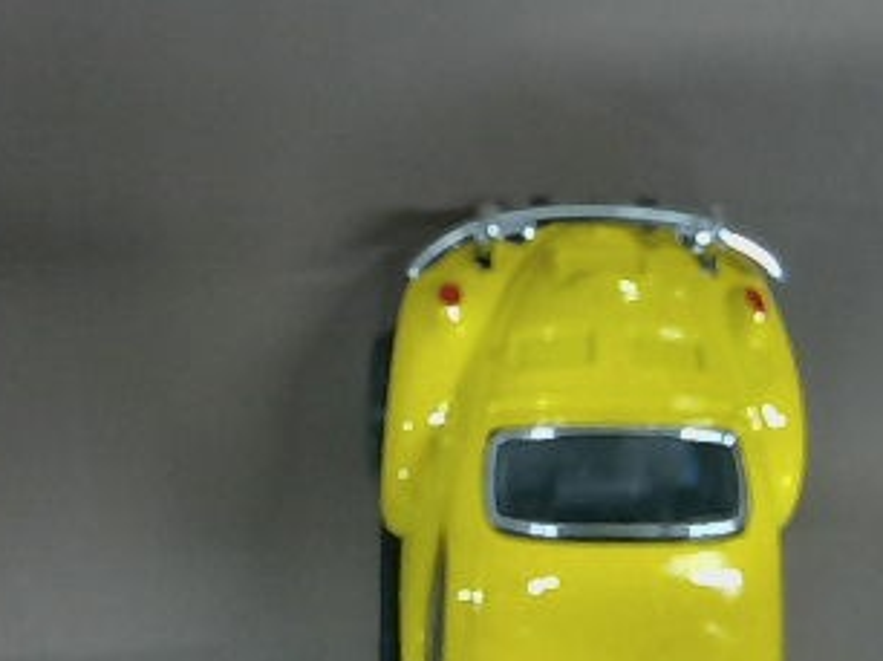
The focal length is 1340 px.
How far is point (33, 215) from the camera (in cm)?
15.7
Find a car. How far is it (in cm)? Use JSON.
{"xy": [592, 457], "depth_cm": 13.4}
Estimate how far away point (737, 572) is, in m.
0.134
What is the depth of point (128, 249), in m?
0.158
